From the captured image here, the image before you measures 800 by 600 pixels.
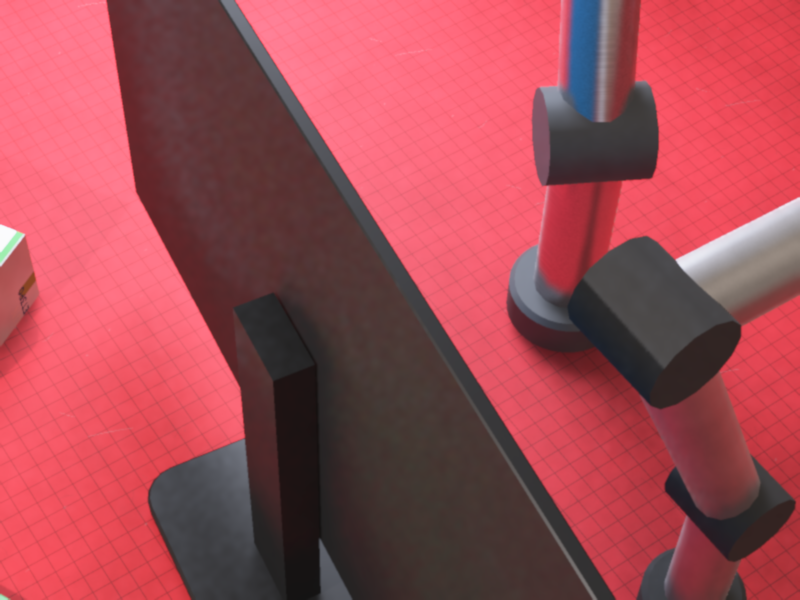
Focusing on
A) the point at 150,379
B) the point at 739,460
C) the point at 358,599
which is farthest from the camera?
the point at 150,379

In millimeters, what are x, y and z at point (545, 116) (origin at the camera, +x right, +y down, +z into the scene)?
(96, -122, 1086)

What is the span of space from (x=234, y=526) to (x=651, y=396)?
487mm

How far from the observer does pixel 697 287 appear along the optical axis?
0.73 metres

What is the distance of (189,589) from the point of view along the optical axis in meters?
1.11

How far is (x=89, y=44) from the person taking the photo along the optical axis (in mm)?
1433

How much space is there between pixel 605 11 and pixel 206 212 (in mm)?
282

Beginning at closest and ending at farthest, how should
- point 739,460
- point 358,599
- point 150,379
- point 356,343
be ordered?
point 356,343 < point 739,460 < point 358,599 < point 150,379

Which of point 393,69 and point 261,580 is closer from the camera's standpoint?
point 261,580

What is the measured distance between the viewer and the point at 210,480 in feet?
3.80

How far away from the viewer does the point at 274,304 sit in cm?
91.7

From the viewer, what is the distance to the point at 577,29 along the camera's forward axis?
1051mm

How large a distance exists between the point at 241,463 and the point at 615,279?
0.50 metres

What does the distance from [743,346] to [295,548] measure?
41.0 cm

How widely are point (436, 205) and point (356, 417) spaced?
498 mm

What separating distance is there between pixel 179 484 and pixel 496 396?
0.24m

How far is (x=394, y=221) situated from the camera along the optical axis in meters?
1.32

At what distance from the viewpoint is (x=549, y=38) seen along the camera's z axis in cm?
145.2

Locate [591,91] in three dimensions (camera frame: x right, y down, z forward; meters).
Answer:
(0.125, -0.136, 1.069)

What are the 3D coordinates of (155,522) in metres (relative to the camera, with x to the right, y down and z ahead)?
(-0.170, 0.155, 1.143)

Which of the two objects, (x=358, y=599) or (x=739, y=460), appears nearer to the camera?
(x=739, y=460)

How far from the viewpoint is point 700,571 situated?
1.03 metres
